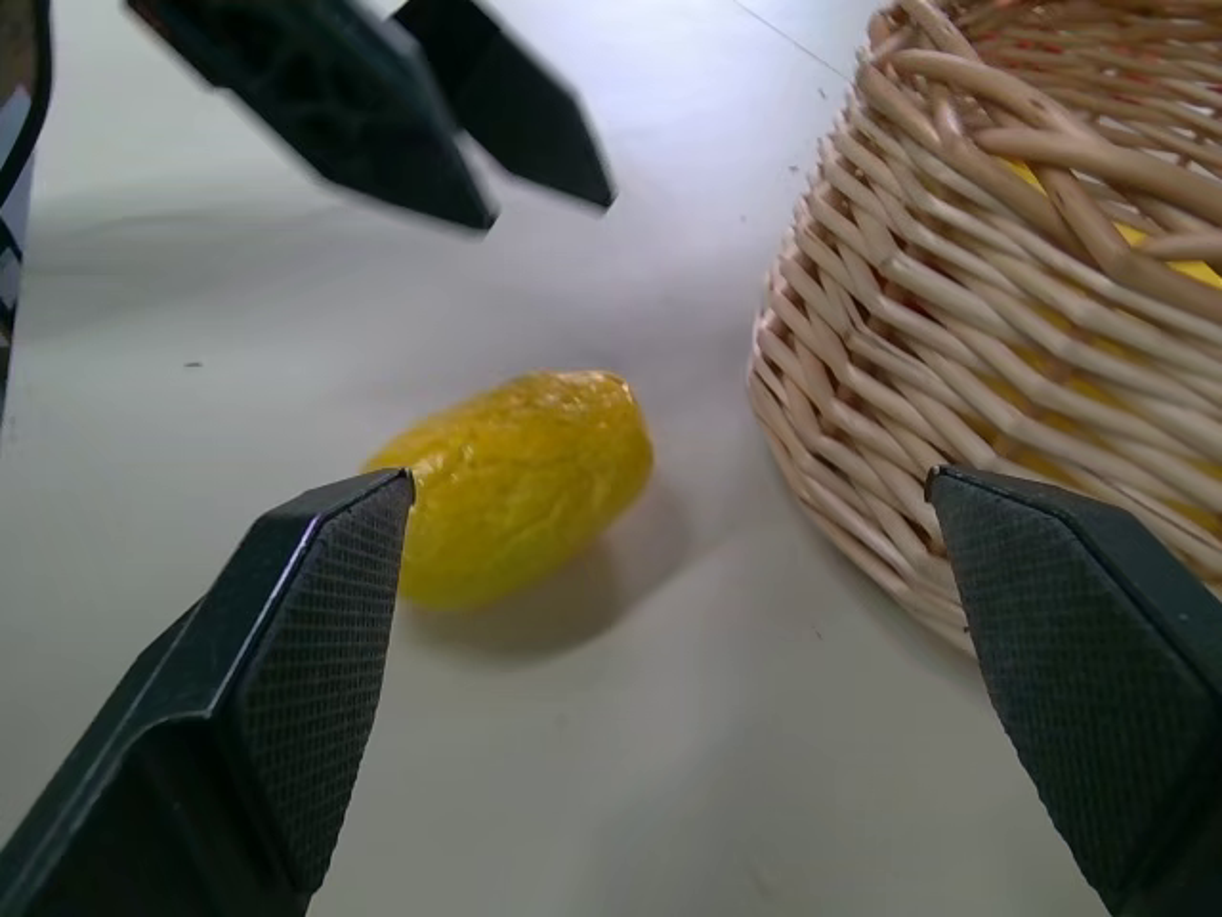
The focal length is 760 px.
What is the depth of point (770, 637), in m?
0.171
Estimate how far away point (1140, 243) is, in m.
0.108
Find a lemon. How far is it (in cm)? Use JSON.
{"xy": [524, 469], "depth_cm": 15.4}
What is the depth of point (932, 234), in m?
0.132
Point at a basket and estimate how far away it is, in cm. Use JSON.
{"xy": [995, 285], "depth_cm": 12.6}
